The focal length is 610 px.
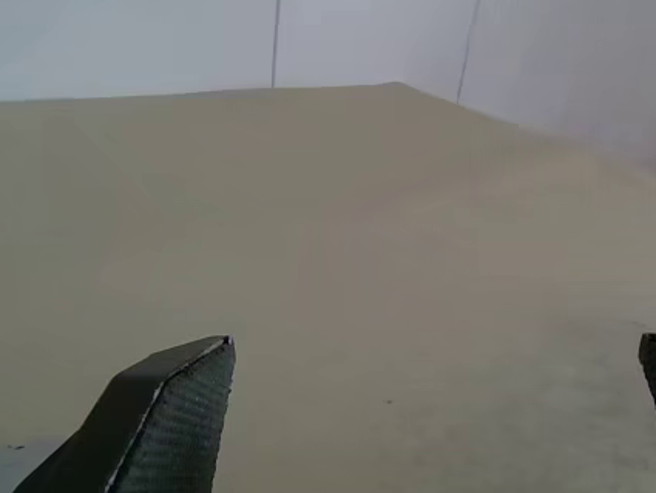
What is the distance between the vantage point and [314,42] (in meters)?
0.79

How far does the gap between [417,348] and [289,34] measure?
55.5 cm

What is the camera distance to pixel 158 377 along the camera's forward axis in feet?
0.25

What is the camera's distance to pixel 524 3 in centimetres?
90.9

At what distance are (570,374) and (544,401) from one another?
0.03 m

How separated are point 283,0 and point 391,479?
642 millimetres

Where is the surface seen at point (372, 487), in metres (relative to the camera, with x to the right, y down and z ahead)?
(0.017, 0.094, 0.228)

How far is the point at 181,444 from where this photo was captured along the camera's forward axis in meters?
0.08

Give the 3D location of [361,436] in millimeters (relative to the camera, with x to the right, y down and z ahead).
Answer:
(14, 81, 252)

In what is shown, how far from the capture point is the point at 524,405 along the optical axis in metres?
0.28

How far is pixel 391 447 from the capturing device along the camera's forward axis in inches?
9.78

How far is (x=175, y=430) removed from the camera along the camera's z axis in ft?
0.25

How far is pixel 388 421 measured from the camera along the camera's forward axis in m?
0.26

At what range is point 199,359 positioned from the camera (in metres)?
0.09

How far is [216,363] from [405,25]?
82.2 centimetres

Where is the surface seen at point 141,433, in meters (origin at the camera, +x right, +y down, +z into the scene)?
(-0.021, 0.021, 0.068)
